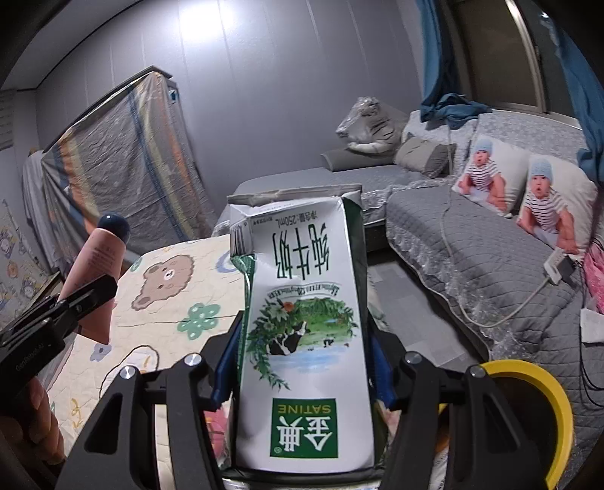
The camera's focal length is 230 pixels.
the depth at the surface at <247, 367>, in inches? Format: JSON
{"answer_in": 3}

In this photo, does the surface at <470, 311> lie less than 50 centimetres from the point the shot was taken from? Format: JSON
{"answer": false}

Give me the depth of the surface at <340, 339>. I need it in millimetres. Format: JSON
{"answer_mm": 86}

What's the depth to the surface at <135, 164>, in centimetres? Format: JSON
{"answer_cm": 125}

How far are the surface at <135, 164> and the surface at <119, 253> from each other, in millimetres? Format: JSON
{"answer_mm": 1674}

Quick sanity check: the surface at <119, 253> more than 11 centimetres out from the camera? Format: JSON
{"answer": true}

